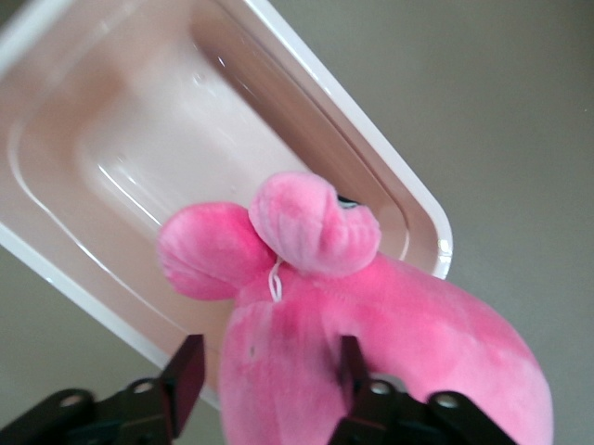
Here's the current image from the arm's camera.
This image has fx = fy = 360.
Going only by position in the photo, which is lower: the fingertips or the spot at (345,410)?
The spot at (345,410) is lower in the photo.
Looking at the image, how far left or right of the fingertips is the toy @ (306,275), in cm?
I'd say 1.4 centimeters to the right.
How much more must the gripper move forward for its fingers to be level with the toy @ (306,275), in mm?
Roughly 13 millimeters ahead of the tips.
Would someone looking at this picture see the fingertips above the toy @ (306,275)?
No.
